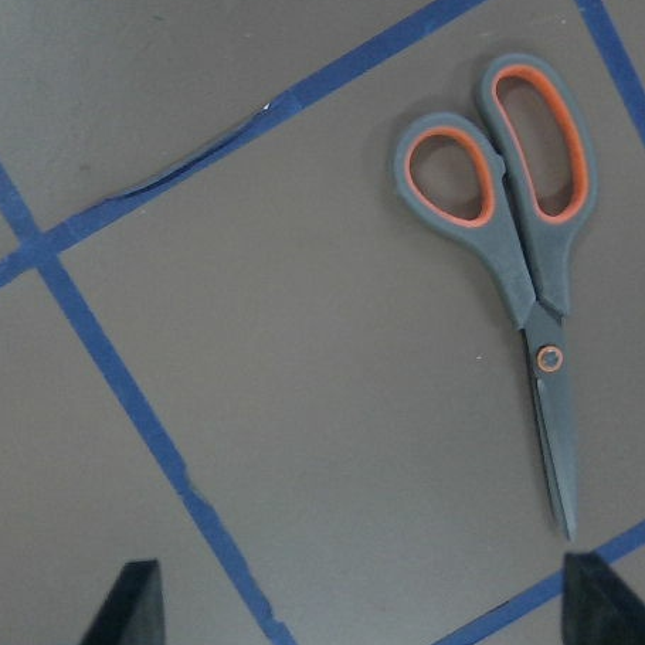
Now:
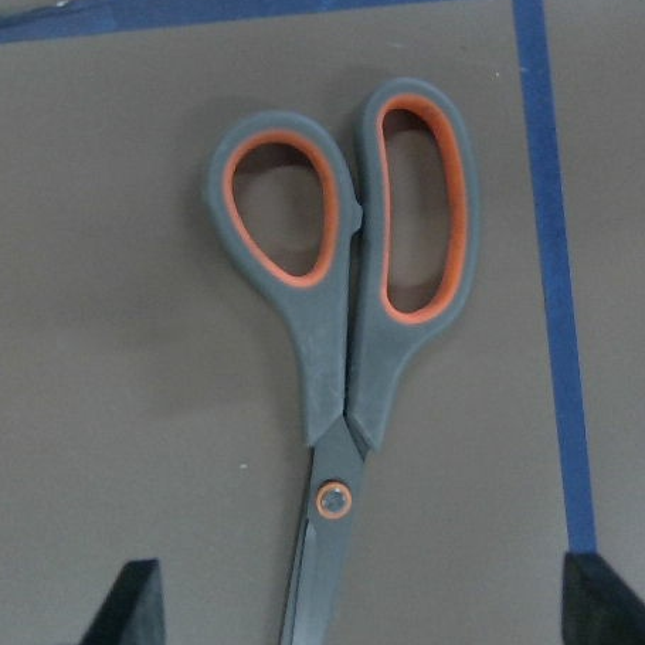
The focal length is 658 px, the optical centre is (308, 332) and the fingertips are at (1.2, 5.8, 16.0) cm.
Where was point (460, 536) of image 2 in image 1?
out of view
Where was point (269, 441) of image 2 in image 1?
[491, 335]
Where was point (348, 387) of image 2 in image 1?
[534, 280]
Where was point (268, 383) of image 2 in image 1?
[477, 297]
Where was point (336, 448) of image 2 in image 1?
[539, 323]
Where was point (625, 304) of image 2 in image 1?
out of view
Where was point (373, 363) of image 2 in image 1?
[546, 257]
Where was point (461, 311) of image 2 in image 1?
[596, 198]
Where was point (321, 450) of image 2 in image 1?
[529, 328]
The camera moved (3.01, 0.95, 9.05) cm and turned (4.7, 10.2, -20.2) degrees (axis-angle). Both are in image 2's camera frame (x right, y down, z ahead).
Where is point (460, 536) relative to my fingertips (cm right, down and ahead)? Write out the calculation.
In image 1: out of view, so can't triangulate
Depth ≈ 20.8 cm
Right of the camera = (x − centre x) × depth / focal length = (460 − 308) × 20.8 / 658 = 4.8 cm
Down from the camera = (y − centre y) × depth / focal length = (536 − 332) × 20.8 / 658 = 6.4 cm
Offset = (right, down, depth) − fingertips = (4.8, 6.4, 20.8) − (1.2, 5.8, 16.0) = (3.6, 0.6, 4.8) cm
Between the fingers? no
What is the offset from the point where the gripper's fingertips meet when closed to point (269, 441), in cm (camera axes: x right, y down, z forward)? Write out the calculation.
In image 1: (491, 335)
Lens distortion: small
With the camera's turn undone = (491, 335) rotated by (-4.7, -10.2, 20.2) degrees = (351, 429)
Parallax in x = 351 − 269 = 82 px
Pixels from centre = 351 − 308 = 43 px
Depth = (focal length × move right − pixels from centre × move ahead) / parallax = (658 × 3.01 − 43 × 9.05) / 82 = (1980.58 − 389.15) / 82 = 1591.43 / 82 = 19.4 cm
Right of the camera = (x − centre x) × depth / focal length = (269 − 308) × 19.4 / 658 = -1.1 cm
Down from the camera = (y − centre y) × depth / focal length = (441 − 332) × 19.4 / 658 = 3.2 cm
Offset = (right, down, depth) − fingertips = (-1.1, 3.2, 19.4) − (1.2, 5.8, 16.0) = (-2.3, -2.6, 3.4) cm
Between the fingers? no
